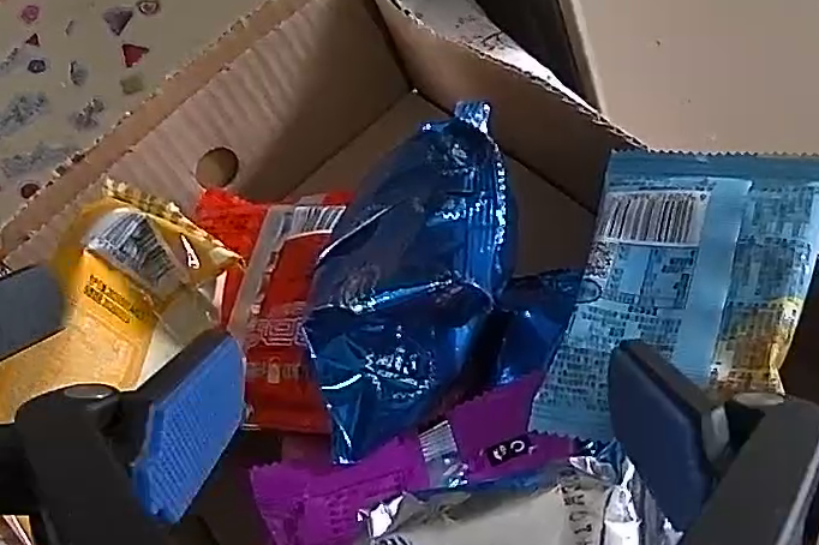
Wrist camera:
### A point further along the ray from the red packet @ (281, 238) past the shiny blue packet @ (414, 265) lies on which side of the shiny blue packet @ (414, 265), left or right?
right

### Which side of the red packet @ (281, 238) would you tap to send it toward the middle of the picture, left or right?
left

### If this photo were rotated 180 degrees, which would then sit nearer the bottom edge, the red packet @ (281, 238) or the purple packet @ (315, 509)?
the red packet

